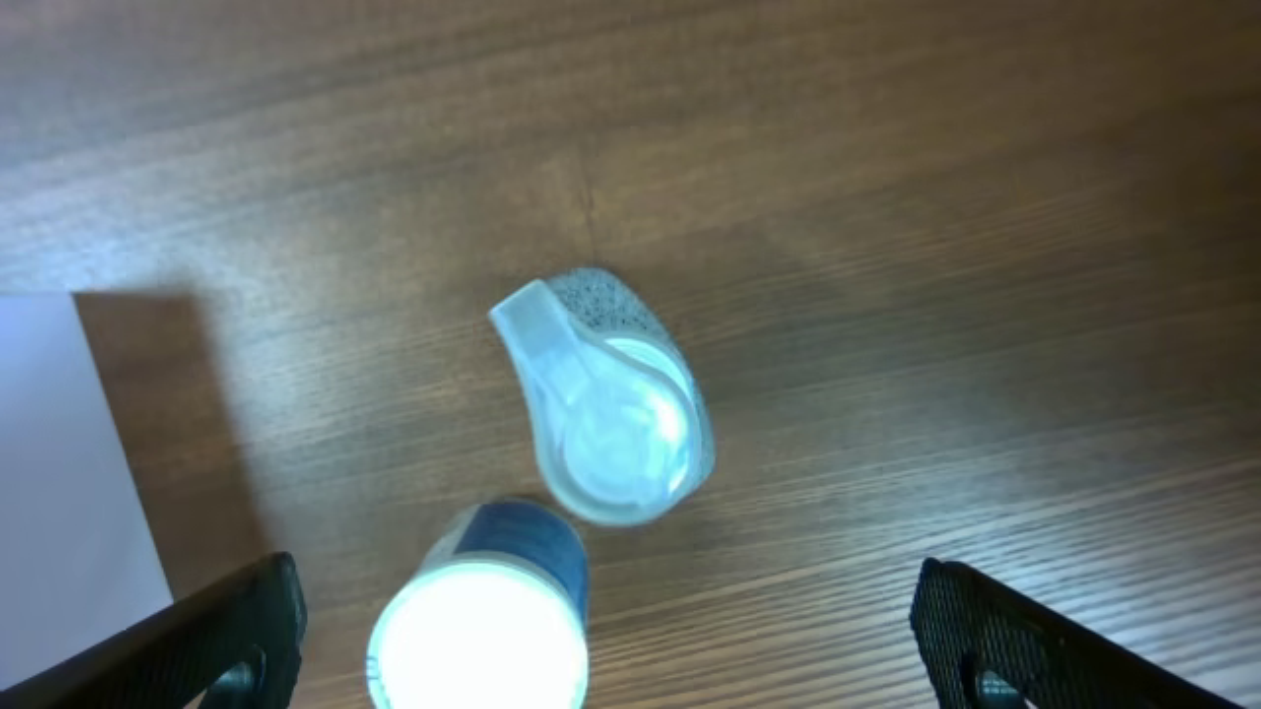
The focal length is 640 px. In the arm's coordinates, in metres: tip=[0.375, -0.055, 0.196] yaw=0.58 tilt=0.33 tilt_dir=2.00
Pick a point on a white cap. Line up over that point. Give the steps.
White cap: at (479, 641)
Going straight down, the gripper lands at: (614, 491)
Offset right in the picture ≈ -0.045 m
Offset up in the picture ≈ -0.084 m
Picture right, in the arm's axes = (cos(yaw), sin(yaw)) = (cos(0.58), sin(0.58)) = (0.836, 0.548)
Picture up, in the arm's axes = (-sin(yaw), cos(yaw)) = (-0.548, 0.836)
Move = offset right * picture right + offset up * picture up = -0.045 * (0.836, 0.548) + (-0.084) * (-0.548, 0.836) = (0.008, -0.095) m
Target = tip + move = (0.375, -0.055) + (0.008, -0.095) = (0.383, -0.150) m
Length of the move = sqrt(0.008^2 + (-0.095)^2) = 0.095 m
Lined up before moving (within 0.02 m)? 0.095 >= 0.02, so no
